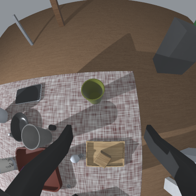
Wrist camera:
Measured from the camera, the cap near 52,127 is 31.2 cm away.
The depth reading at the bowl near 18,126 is 33.9 cm.
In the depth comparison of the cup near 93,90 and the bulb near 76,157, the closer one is the bulb.
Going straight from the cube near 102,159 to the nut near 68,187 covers 18.6 cm.
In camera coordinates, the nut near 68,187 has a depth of 25.6 cm.
